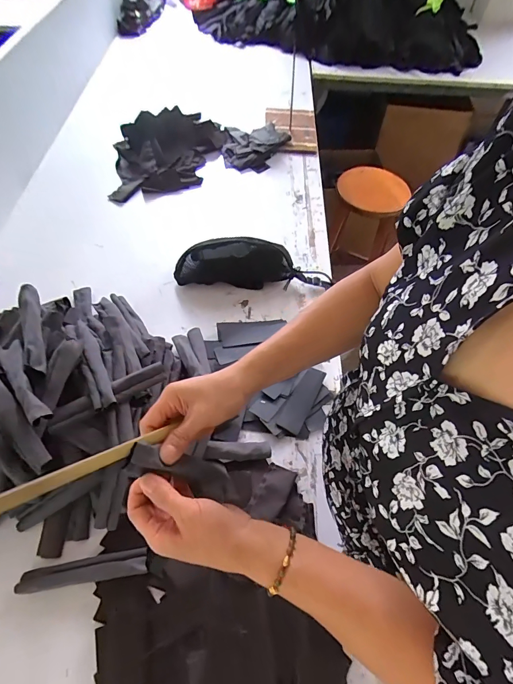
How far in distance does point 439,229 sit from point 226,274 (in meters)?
0.635

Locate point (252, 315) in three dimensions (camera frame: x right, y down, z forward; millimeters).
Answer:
(-8, -60, 852)

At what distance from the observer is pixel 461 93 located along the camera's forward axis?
1666 mm

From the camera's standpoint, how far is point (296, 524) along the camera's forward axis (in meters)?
0.574

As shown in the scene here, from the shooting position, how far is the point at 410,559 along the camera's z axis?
9.97 inches

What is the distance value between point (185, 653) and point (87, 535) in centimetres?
23.0

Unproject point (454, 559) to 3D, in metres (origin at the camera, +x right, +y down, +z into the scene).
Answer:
(0.129, 0.142, 0.226)

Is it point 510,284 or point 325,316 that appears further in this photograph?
point 325,316

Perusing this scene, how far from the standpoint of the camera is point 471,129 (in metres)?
1.757

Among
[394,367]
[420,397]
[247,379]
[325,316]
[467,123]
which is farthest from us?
[467,123]

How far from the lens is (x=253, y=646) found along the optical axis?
0.470 m

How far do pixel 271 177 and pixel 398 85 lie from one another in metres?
0.893

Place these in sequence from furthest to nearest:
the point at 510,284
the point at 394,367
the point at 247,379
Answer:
the point at 247,379
the point at 394,367
the point at 510,284

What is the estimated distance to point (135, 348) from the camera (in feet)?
2.236

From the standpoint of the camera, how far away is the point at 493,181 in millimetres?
252

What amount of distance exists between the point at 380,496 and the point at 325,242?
82.9 centimetres

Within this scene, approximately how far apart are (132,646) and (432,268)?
0.612 m

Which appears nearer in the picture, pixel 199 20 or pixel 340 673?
pixel 340 673

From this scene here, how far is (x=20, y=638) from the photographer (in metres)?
0.509

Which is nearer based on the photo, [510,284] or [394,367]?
[510,284]

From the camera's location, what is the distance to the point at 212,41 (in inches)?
72.46

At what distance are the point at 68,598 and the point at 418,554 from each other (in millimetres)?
531

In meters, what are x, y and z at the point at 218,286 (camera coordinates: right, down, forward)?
(-0.091, -0.131, 0.883)
